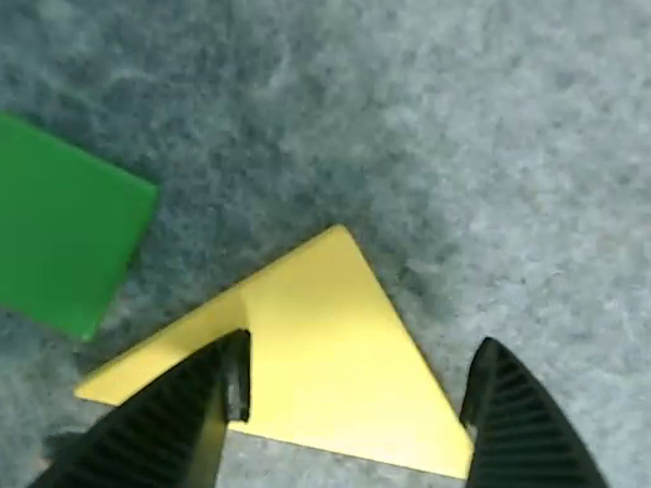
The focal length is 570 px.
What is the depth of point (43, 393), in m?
0.13
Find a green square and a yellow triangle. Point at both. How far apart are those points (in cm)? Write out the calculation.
Green square: pixel (43, 242), depth ≈ 11.5 cm
Yellow triangle: pixel (299, 355), depth ≈ 12.3 cm
Gap in the image plane ≈ 5.8 cm
Depth gap = 12.3 - 11.5 = 0.8 cm
Straight-line distance = √(gap in the image plane² + depth gap²) = √(5.8² + 0.8²) = 5.9 cm
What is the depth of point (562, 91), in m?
0.13
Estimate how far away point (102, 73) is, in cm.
12.0
